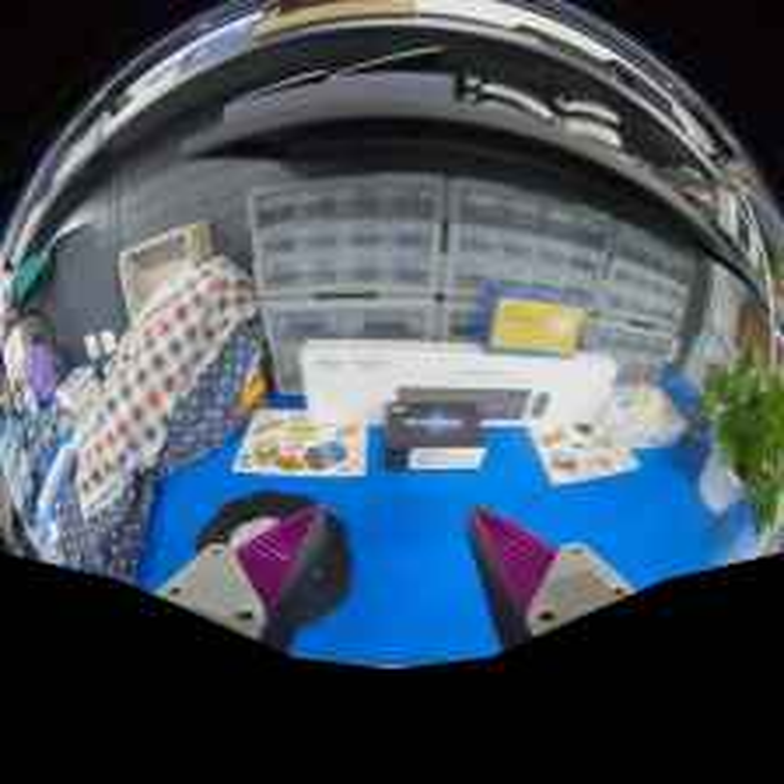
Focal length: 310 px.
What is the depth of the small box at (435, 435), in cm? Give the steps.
Real size ≈ 14.2 cm
Opposite edges: (386, 435), (484, 435)
Size in the image = 484 - 386 = 98 px
Depth = focal length × real size / size in the image = 310 × 14.2 / 98 = 44.9 cm
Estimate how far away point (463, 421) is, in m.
0.448
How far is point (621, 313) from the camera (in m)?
0.442
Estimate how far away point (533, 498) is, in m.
0.391
